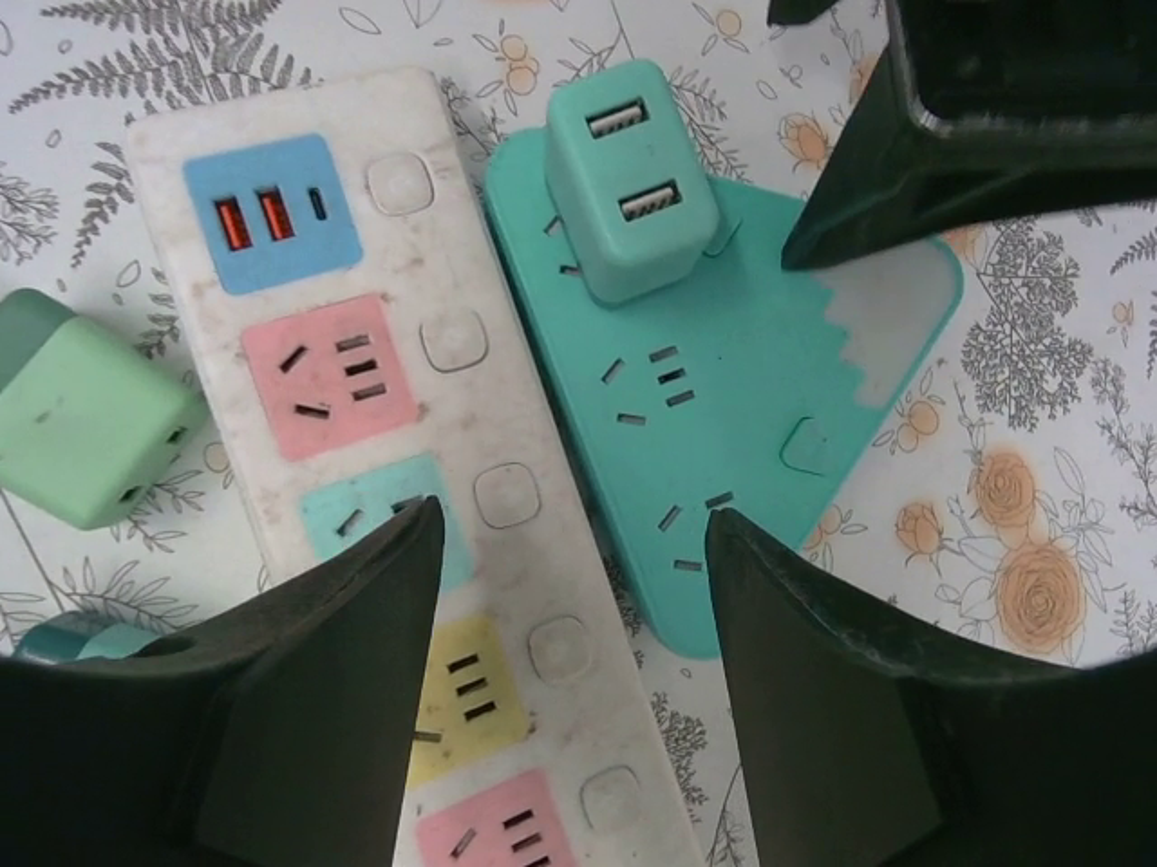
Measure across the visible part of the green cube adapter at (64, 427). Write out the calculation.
True size ≈ 4.2 cm
Endpoints: (24, 500), (116, 336)
Size in pixels = √((116 − 24)² + (500 − 336)²) = 188 px
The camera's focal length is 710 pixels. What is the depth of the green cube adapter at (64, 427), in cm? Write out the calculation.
Distance from the camera = focal length × true size / size in pixels = 710 × 4.2 / 188 = 15.9 cm
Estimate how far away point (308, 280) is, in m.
0.173
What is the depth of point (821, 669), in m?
0.078
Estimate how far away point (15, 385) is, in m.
0.158
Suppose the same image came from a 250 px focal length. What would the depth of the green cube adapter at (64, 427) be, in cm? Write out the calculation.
Distance from the camera = focal length × true size / size in pixels = 250 × 4.2 / 188 = 5.6 cm
